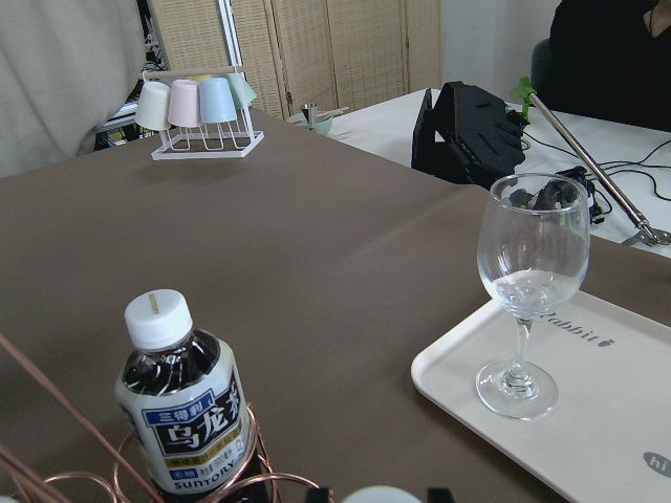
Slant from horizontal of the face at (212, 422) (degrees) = 87 degrees
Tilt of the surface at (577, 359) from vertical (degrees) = 90 degrees
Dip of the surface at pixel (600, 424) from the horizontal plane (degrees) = 0 degrees
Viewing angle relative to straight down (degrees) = 58 degrees
